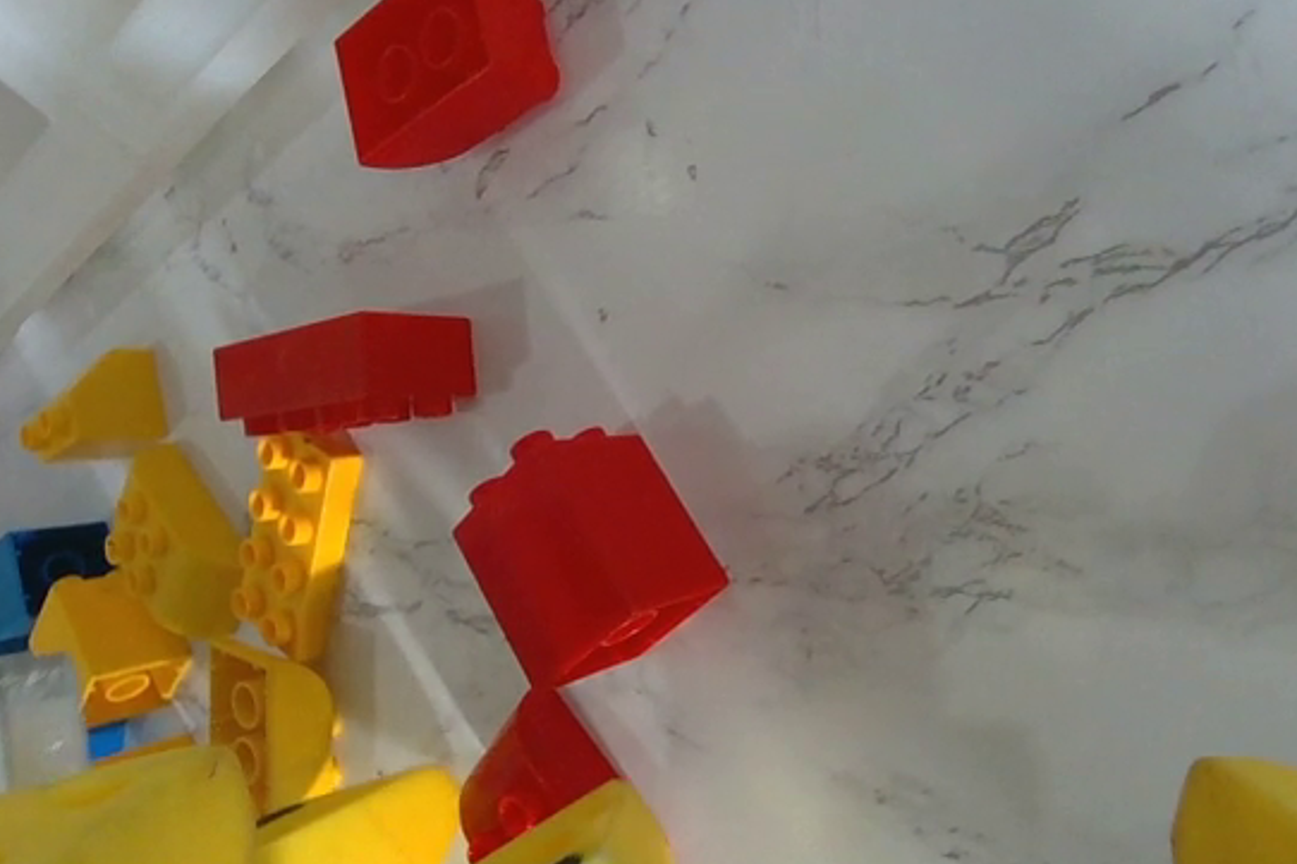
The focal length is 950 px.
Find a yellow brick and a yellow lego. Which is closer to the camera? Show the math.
Yellow brick: at (302, 503), depth ≈ 25.9 cm
Yellow lego: at (111, 412), depth ≈ 30.8 cm
Compare the depths: 25.9 < 30.8
Answer: yellow brick
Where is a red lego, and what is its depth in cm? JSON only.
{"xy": [446, 61], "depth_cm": 20.0}
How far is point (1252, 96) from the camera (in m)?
0.135
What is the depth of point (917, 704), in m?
0.170
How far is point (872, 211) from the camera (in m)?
0.170
